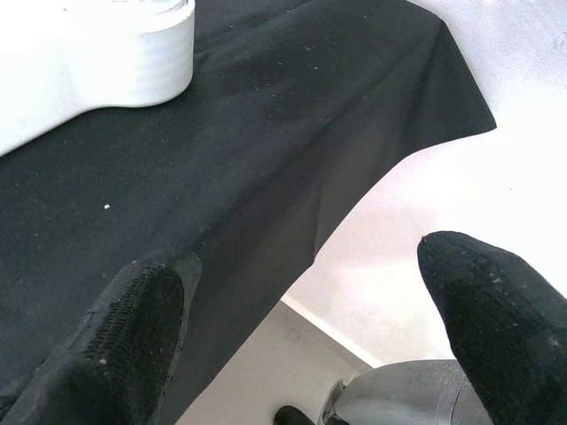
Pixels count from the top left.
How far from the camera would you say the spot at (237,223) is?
0.179 metres

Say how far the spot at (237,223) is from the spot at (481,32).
0.304 metres

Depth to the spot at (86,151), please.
0.179 metres

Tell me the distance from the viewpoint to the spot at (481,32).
0.325 metres

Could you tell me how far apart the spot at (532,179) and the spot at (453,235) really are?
0.367 metres

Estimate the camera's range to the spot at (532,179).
0.382 metres

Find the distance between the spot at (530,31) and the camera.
0.308 metres

